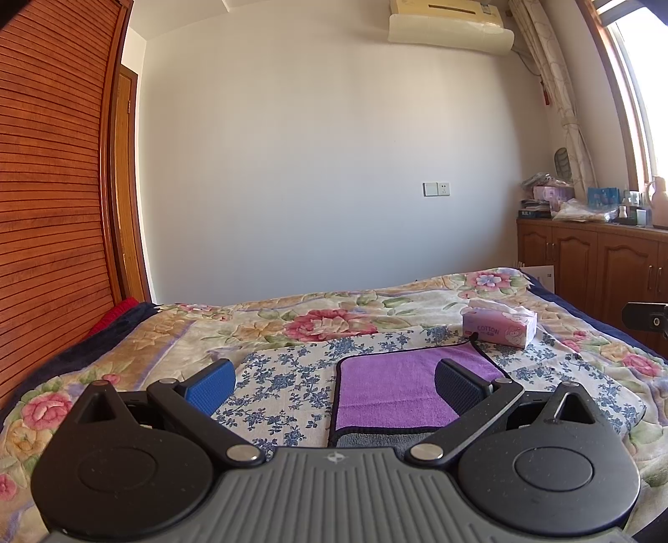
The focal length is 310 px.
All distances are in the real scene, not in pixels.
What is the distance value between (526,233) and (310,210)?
141.1cm

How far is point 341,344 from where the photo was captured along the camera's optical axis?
0.713 meters

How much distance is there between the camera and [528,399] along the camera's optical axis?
0.269 feet

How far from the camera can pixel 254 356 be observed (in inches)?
27.01

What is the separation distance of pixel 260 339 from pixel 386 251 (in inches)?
48.18

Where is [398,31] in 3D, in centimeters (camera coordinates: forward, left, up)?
(139.3, -37.4, 159.2)

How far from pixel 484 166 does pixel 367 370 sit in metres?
1.786

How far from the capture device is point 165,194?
1.760 metres

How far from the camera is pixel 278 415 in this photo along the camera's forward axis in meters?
0.443

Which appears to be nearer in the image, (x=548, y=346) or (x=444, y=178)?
(x=548, y=346)

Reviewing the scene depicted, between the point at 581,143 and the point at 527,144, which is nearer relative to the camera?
the point at 581,143

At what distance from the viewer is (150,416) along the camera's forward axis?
83mm

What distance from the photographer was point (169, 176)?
5.685 ft

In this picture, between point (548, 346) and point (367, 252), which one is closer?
point (548, 346)

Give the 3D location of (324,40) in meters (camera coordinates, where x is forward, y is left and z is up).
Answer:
(1.540, 0.084, 1.617)

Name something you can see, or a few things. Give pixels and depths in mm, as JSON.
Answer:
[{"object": "bed", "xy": [175, 334], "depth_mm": 804}, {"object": "blue-flowered cloth", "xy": [284, 376], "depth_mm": 575}, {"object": "purple towel", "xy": [401, 393], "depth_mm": 469}]

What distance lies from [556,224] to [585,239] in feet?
0.868

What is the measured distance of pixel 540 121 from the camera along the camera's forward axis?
1.665m
